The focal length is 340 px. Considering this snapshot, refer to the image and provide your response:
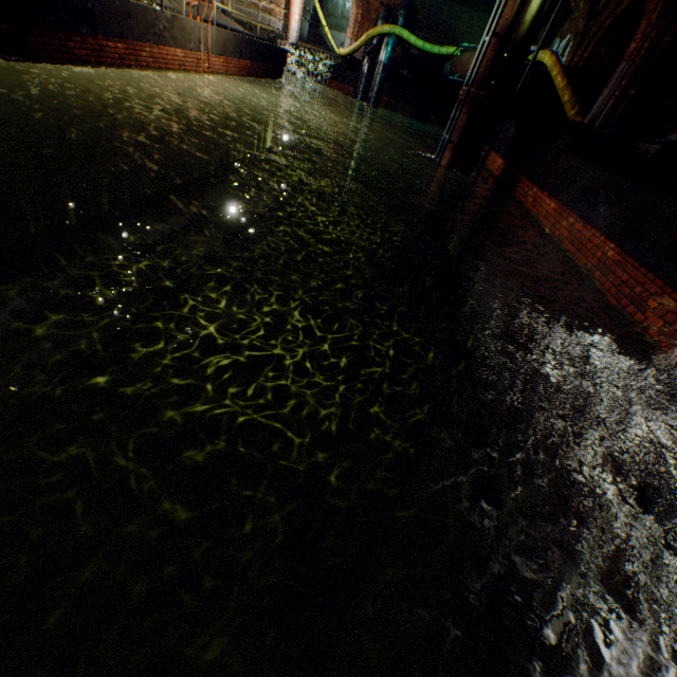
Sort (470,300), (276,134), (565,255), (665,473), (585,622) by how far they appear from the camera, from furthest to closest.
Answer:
(276,134)
(470,300)
(565,255)
(585,622)
(665,473)

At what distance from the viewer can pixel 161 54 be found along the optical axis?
28.9ft

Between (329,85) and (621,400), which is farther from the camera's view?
(329,85)

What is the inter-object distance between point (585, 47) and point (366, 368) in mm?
14633

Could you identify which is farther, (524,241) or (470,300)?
(470,300)

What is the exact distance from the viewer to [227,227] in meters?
11.6

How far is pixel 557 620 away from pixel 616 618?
2.57 feet

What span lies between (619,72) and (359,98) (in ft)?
47.0

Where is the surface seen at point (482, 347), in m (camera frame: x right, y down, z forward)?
(3.21, 0.20, 7.52)

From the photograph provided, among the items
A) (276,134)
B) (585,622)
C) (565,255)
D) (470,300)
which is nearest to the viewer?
(585,622)

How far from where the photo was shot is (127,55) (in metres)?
7.81

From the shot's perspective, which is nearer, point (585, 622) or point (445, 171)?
point (585, 622)

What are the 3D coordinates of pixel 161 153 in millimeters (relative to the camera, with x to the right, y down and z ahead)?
(-5259, -5479, 10047)

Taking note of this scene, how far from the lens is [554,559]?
3.92 metres

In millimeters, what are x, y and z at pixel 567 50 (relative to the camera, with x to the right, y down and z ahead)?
(9461, -11909, 13984)

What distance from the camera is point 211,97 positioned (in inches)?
457

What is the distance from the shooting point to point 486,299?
8188 mm

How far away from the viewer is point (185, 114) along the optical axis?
34.7ft

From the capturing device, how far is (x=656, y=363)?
3275 mm

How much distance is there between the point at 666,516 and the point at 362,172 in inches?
910

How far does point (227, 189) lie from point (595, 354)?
1335 cm

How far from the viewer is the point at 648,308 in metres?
3.77

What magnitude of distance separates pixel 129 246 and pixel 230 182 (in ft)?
21.7
